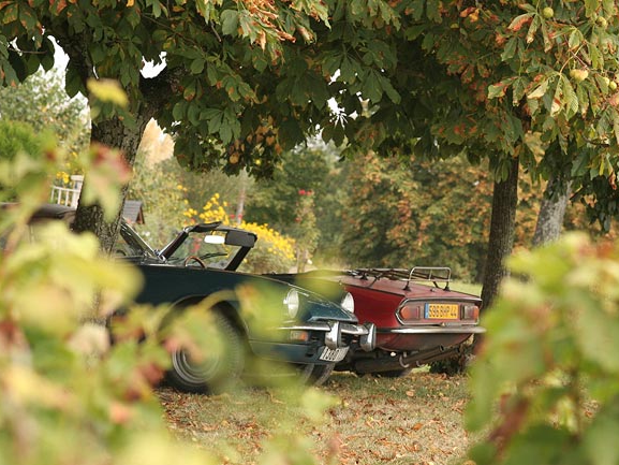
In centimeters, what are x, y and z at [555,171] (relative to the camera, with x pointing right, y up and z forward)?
(263, 65, 1899)

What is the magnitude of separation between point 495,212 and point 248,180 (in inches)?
1999

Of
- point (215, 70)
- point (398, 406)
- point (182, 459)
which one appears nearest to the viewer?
point (182, 459)

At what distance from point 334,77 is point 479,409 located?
44.2 ft

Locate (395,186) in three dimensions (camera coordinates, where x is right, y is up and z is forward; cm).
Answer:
(386, 208, 7990)

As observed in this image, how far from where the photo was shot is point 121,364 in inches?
79.3

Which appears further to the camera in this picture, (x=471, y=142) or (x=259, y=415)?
(x=471, y=142)

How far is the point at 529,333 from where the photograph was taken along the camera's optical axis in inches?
73.3

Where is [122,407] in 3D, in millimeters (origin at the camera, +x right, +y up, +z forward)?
(-193, -180, 1831)

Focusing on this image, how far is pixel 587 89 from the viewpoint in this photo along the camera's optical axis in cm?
1325

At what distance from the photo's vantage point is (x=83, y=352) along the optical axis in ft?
6.47

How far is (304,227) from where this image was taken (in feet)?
193

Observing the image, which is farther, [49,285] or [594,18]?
[594,18]

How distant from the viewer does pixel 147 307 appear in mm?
2288

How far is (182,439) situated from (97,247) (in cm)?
926

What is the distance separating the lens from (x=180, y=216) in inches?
1954

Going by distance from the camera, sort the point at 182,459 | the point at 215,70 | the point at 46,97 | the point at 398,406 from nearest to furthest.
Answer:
the point at 182,459
the point at 215,70
the point at 398,406
the point at 46,97

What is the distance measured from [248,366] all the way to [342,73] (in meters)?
2.28

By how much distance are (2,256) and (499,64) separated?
12.4 meters

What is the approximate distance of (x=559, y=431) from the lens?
84.6 inches

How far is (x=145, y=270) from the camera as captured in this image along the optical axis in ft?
46.6

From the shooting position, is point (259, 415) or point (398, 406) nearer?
point (259, 415)

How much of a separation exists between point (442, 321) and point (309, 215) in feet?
139
